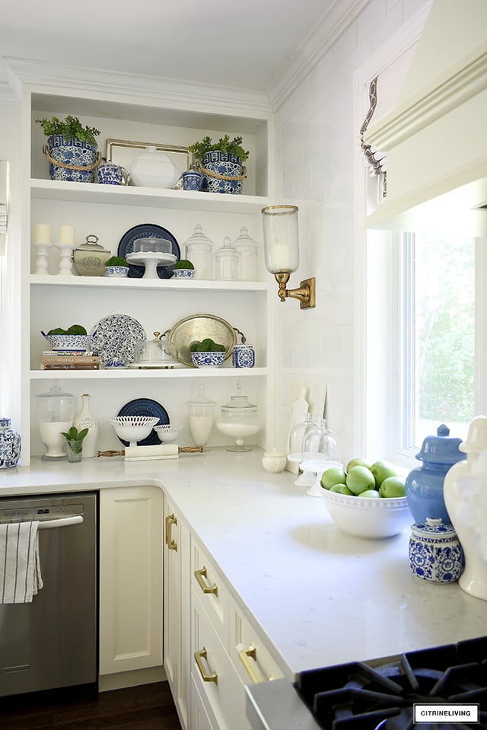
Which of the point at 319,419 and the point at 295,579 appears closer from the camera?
the point at 295,579

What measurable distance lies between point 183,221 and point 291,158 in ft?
2.23

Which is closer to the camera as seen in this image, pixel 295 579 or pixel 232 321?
pixel 295 579

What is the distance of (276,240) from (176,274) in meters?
0.66

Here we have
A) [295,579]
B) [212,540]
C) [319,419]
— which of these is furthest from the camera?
[319,419]

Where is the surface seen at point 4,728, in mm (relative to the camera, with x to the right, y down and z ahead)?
(-890, 1354, 2125)

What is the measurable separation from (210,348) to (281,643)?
1.89 meters

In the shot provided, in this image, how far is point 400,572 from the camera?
4.38ft

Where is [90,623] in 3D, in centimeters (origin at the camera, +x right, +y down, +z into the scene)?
(-61, 103, 226)

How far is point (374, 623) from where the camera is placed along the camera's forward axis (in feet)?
3.58

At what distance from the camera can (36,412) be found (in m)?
2.77

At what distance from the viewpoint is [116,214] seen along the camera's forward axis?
2906 millimetres

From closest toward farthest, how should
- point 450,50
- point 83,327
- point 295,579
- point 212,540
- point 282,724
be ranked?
1. point 282,724
2. point 450,50
3. point 295,579
4. point 212,540
5. point 83,327

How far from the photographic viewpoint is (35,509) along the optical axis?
2.21 m

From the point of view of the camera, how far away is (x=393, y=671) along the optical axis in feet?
3.04

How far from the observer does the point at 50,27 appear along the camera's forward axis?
2.25 metres

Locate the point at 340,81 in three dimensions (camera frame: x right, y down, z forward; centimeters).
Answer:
(37, -108, 218)

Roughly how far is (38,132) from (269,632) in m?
2.61

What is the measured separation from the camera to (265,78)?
105 inches

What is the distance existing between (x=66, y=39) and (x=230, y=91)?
2.60ft

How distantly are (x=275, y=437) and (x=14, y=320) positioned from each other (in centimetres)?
141

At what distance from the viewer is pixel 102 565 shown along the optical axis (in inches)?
90.0

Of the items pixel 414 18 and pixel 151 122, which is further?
pixel 151 122
